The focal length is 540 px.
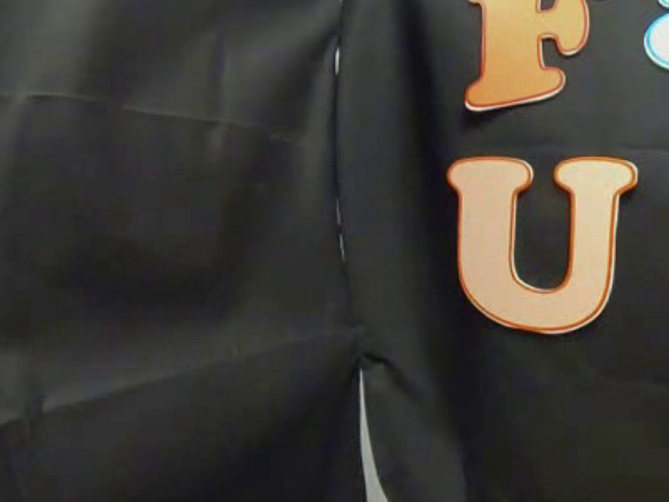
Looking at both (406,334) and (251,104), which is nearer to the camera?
(251,104)

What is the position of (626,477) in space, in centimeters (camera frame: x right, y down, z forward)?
(45.5, 43.6, 71.2)

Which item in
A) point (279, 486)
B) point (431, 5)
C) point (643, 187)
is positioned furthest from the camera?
point (431, 5)

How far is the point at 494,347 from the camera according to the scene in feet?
2.943

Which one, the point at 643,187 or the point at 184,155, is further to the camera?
the point at 184,155

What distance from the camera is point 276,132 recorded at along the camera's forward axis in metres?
0.961

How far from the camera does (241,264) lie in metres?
0.883

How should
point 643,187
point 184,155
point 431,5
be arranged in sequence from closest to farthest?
point 643,187
point 184,155
point 431,5

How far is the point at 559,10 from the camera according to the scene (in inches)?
31.61

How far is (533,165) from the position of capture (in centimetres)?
82.6

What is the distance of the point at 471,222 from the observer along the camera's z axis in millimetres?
912

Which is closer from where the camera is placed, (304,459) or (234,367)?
(234,367)

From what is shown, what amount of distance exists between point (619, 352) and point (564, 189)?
0.312 m

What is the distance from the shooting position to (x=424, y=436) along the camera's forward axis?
1.047 metres

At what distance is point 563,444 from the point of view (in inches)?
31.50

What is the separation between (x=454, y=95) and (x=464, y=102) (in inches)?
1.14

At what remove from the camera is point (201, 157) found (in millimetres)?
829

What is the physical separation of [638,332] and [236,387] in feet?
2.112

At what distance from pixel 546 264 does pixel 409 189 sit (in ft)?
1.075

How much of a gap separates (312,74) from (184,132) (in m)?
0.359

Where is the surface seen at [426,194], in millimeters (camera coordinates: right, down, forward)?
(172, -122, 1013)

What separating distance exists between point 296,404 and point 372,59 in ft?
2.507

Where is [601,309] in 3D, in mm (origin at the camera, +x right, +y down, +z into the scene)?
(409, 101, 743)
